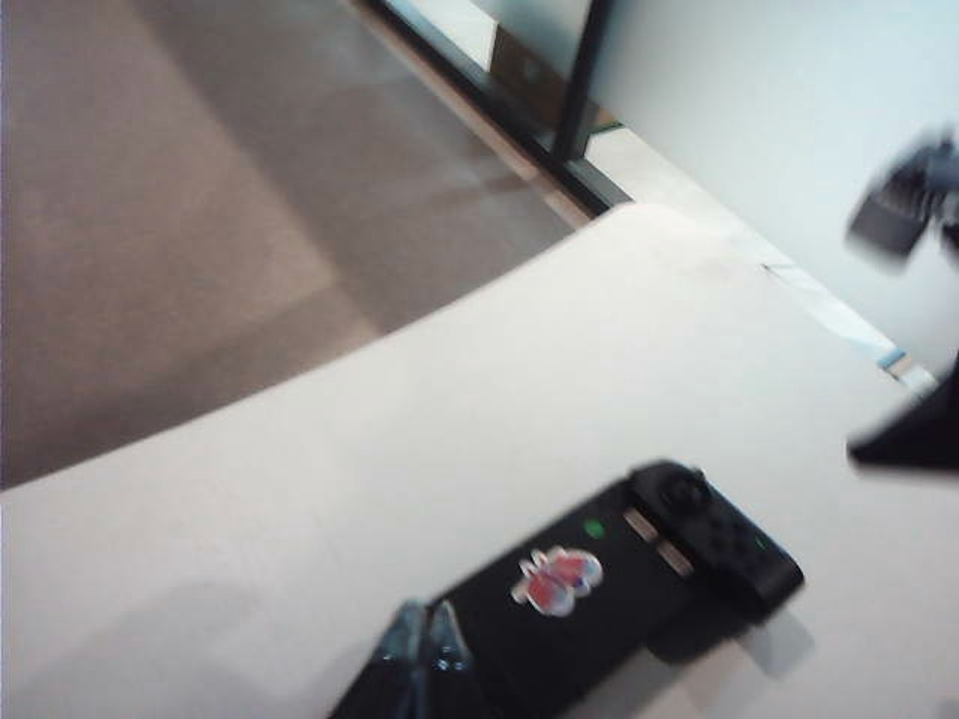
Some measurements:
camera range to the red sticker: 35 cm
true width of the red sticker: 4 cm
estimated depth of the remote control: 35 cm
